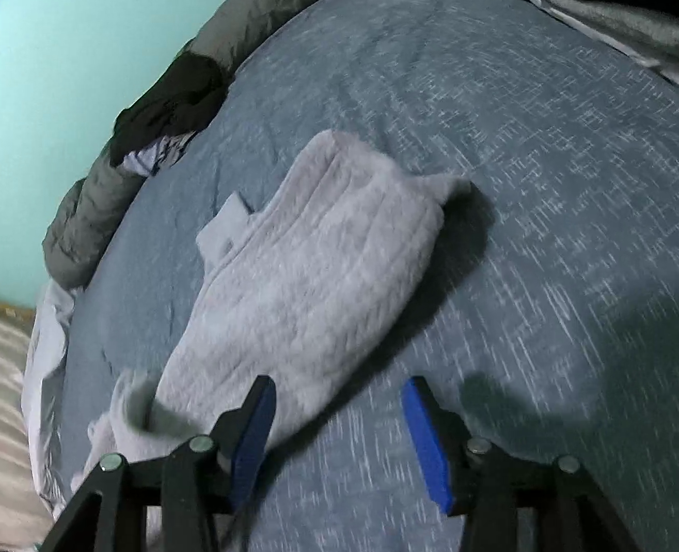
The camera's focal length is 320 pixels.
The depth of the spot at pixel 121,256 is 66.2 cm.
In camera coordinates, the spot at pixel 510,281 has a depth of 15.0 cm.
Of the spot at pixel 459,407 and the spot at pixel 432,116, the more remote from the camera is the spot at pixel 432,116.
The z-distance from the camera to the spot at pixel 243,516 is 19.7 cm.
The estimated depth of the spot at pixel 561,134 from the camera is 15.2 cm.
